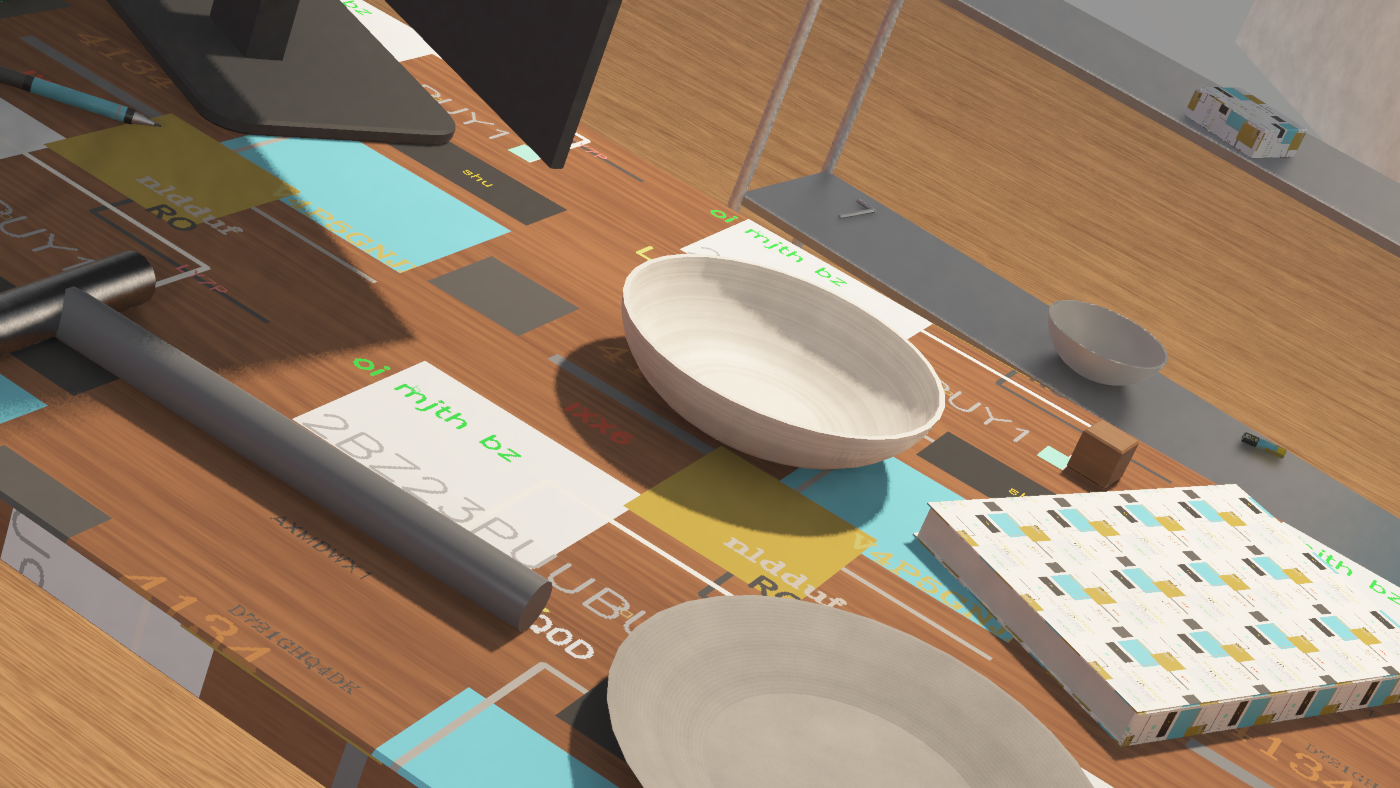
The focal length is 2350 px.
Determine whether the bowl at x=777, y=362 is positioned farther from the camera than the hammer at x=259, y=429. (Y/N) Y
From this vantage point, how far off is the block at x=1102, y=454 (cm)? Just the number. 132.1
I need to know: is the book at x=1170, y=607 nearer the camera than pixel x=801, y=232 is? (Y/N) Y
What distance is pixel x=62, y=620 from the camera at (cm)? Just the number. 241.3
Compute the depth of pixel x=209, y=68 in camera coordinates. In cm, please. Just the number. 137.4
